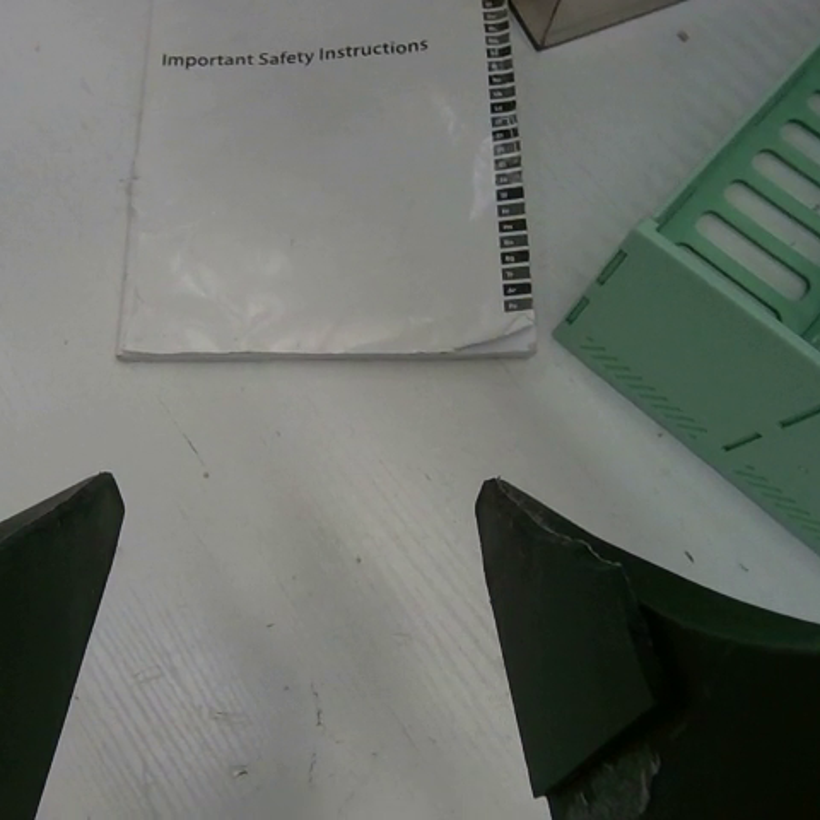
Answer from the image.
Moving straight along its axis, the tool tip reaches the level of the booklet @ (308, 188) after 7.9 in.
